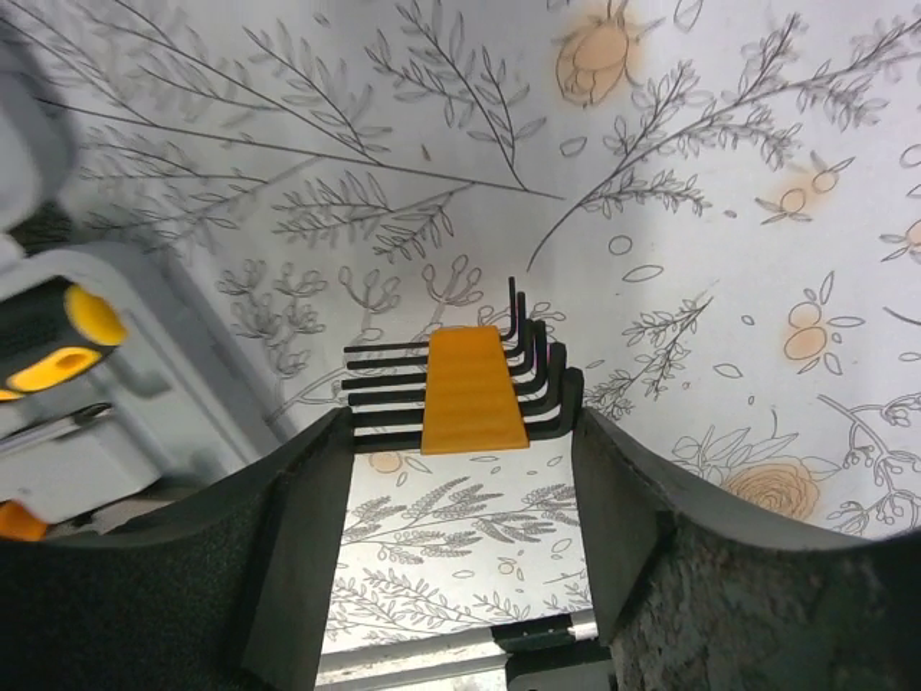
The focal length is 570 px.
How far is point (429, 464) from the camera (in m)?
0.191
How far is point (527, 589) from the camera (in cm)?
22.1
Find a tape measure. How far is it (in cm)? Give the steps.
Position in the image: (59, 330)
Opposite edges: (30, 288), (69, 379)
Span in pixels = √((69 - 30)² + (379 - 288)²) = 99 px
Physical span ≈ 2.4 cm
Distance from the camera = focal length × physical span / span in pixels = 570 × 2.4 / 99 = 13.8 cm
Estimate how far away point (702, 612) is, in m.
0.067
